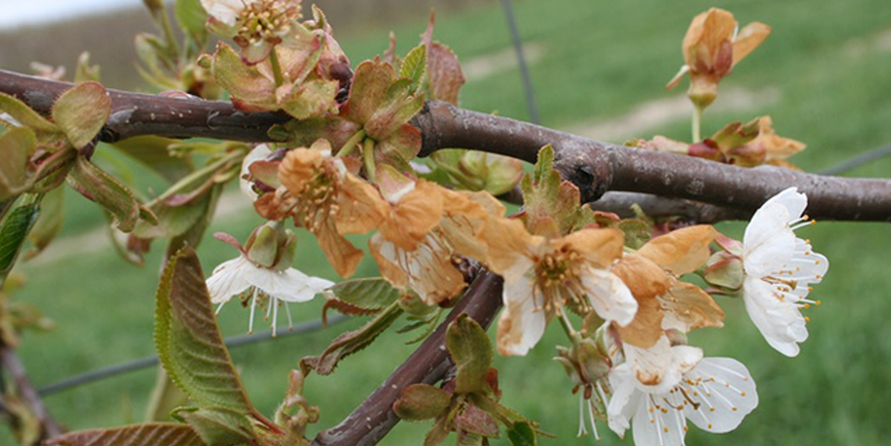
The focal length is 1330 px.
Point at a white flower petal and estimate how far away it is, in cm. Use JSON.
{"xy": [520, 318], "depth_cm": 23.5}
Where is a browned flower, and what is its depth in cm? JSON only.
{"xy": [330, 201], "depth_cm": 23.5}
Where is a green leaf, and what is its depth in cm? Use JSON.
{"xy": [194, 337], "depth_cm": 24.5}
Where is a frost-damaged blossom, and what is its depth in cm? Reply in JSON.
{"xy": [780, 271], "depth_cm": 27.5}
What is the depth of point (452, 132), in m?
0.263
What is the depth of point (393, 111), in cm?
24.8
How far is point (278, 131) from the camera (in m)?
0.249
